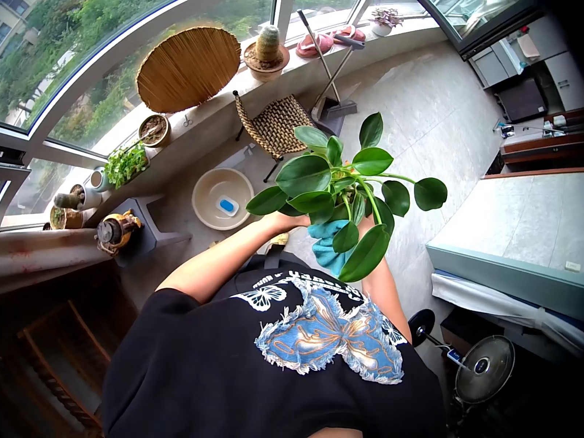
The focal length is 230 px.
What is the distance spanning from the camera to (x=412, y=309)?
1.668 metres

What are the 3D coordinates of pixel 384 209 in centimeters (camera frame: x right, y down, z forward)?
(15.9, -1.6, 36.0)

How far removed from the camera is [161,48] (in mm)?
486

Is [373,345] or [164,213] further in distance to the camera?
[164,213]

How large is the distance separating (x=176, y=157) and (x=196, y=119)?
24.3 cm

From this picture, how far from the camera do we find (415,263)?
1624 millimetres

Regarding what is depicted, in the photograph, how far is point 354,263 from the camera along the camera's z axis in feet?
0.888

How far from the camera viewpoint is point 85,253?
2.391 ft

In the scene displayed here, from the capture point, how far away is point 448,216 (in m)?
1.729

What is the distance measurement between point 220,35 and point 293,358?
930mm

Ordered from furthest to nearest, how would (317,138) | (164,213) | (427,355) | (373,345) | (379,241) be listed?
(427,355) → (164,213) → (317,138) → (379,241) → (373,345)

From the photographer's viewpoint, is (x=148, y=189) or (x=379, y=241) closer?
(x=379, y=241)

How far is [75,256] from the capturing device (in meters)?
0.711

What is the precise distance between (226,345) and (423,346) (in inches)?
95.80

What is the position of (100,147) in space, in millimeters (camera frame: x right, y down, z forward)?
(-931, -355, 757)

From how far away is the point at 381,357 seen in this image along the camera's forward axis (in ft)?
0.694

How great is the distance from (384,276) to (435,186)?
0.180 metres

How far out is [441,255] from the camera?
1.646 m

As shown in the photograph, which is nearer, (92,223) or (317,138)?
(317,138)

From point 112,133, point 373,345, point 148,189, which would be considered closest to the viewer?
point 373,345

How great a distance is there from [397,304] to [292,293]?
244mm

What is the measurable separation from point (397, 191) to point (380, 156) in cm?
10.8

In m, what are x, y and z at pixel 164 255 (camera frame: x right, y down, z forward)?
(-0.887, 0.258, 1.371)
